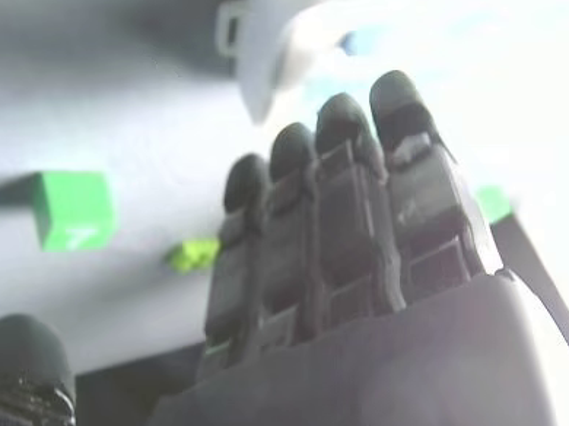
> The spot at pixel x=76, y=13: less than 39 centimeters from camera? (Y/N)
Y
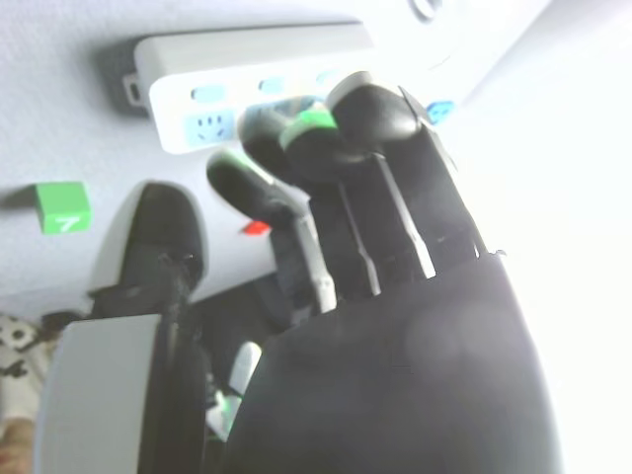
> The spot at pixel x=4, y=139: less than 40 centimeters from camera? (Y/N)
Y
